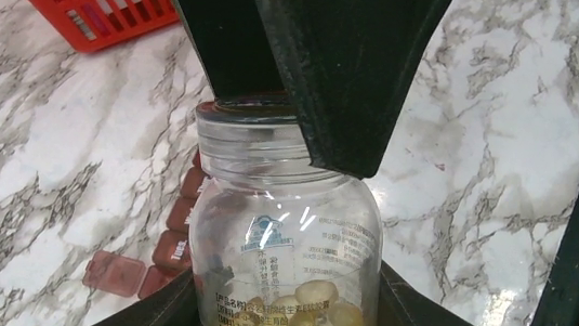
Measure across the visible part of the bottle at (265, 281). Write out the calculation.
Actual size ≈ 4.6 cm
Endpoints: (195, 281), (378, 281)
Apparent size = 378 − 195 = 183 px
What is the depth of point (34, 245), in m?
0.348
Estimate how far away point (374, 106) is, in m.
0.083
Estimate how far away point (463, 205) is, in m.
0.344
